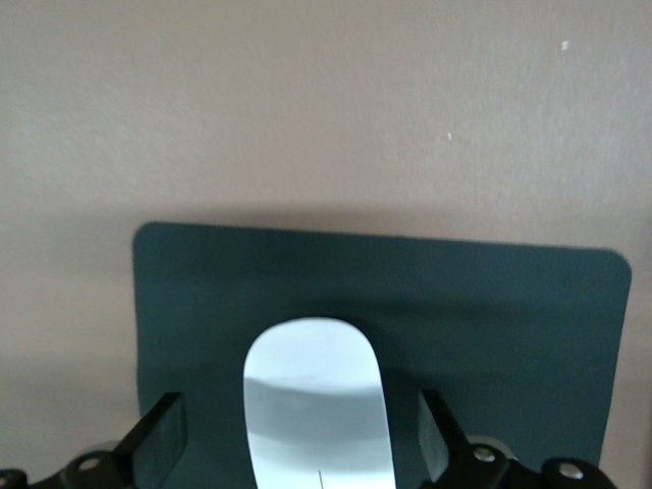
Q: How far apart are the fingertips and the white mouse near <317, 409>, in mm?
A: 10 mm
